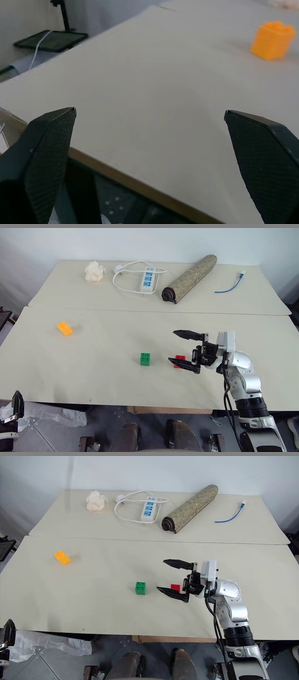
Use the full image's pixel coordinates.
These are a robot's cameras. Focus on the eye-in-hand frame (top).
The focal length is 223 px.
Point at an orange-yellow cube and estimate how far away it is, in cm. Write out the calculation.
Location: (273, 40)
Opposite edges: (265, 59), (280, 21)
Apparent size = sqrt((280 - 265)**2 + (59 - 21)**2) = 41 px
True size ~ 5.9 cm
Distance = focal length * true size / apparent size = 223 * 5.9 / 41 = 32.1 cm
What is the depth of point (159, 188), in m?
0.162
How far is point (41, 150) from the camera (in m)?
0.066
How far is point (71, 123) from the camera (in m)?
0.099
